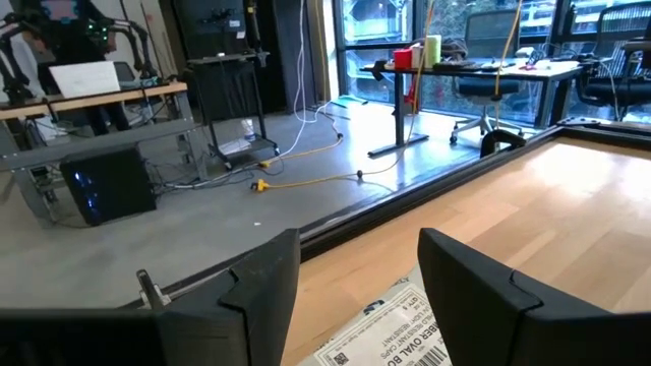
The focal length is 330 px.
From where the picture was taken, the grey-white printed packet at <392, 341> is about twenty-three centimetres away.
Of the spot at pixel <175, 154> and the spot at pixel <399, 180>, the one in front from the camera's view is the spot at pixel <399, 180>.
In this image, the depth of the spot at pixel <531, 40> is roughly three hundred twenty-three centimetres.
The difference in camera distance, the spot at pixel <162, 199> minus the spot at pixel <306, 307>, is two hundred forty centimetres.
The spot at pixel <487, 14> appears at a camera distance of three hundred three centimetres.
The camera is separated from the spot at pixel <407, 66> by two hundred sixty-four centimetres.
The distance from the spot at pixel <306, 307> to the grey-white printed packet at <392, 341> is twelve centimetres.
